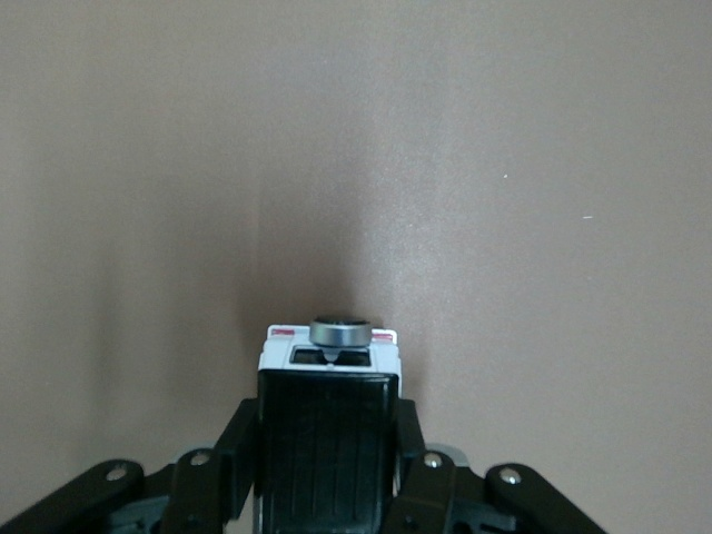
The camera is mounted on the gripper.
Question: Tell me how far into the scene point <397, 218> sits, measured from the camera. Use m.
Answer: ~0.179 m

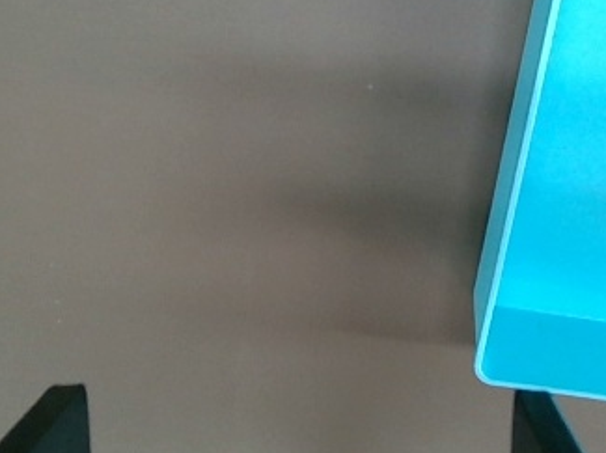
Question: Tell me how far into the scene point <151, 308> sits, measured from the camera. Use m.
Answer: ~0.624 m

